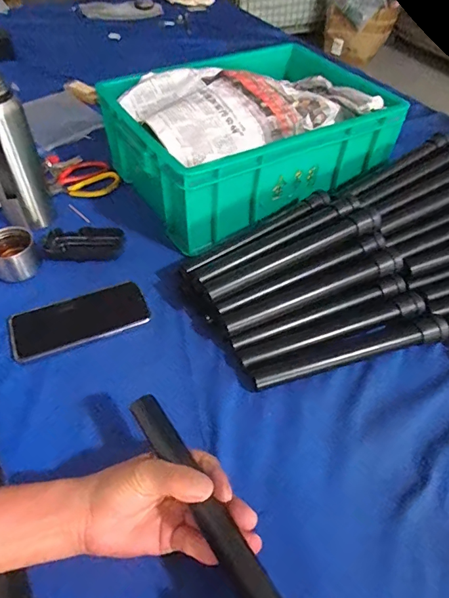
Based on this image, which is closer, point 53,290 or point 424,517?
point 424,517

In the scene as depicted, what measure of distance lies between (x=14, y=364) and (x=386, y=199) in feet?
1.765

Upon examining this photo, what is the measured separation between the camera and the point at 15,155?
22.57 inches

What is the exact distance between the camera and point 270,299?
520mm

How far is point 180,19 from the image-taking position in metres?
1.298

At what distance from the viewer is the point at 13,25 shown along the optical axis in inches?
45.48

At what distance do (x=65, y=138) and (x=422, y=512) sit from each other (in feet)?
2.766

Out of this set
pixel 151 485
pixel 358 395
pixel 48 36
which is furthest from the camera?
pixel 48 36

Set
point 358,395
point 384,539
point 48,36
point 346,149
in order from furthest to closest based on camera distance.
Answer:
point 48,36 > point 346,149 > point 358,395 > point 384,539

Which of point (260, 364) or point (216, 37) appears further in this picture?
point (216, 37)

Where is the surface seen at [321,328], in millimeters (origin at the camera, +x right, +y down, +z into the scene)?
(118, 36, 518)

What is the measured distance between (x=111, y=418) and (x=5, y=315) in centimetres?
20.2

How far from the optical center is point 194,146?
1.852ft

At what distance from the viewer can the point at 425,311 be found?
52.5 cm

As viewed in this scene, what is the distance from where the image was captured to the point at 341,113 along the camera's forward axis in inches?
26.03

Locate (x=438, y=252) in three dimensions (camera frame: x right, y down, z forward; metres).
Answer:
(0.289, -0.063, 0.573)

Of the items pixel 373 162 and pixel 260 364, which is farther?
pixel 373 162

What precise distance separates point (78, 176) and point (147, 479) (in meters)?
0.579

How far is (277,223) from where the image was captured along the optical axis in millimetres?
592

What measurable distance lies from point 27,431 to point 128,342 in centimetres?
14.2

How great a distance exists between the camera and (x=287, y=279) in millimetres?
537

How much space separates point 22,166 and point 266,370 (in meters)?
0.437

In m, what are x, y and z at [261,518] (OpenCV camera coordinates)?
(0.034, 0.203, 0.392)
